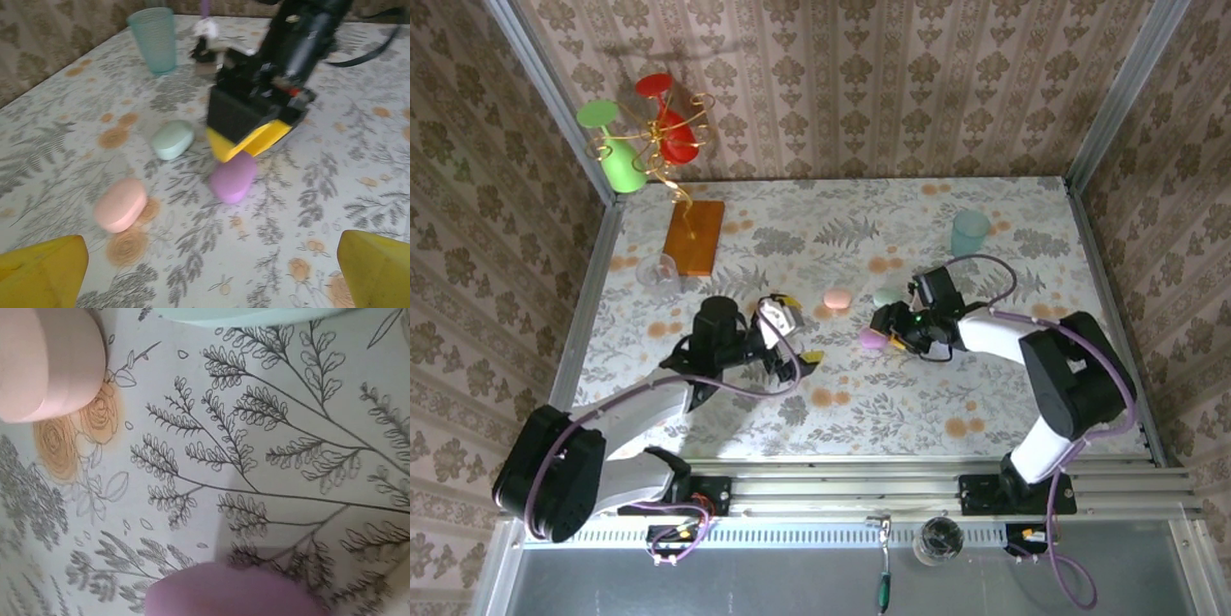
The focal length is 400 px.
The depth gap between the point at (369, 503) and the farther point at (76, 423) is 8 cm.
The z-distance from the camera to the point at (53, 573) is 22 cm.
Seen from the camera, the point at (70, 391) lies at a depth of 14 cm.
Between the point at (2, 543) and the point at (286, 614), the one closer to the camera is the point at (286, 614).
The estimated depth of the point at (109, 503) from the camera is 17 cm.
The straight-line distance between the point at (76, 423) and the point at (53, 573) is 10 cm.
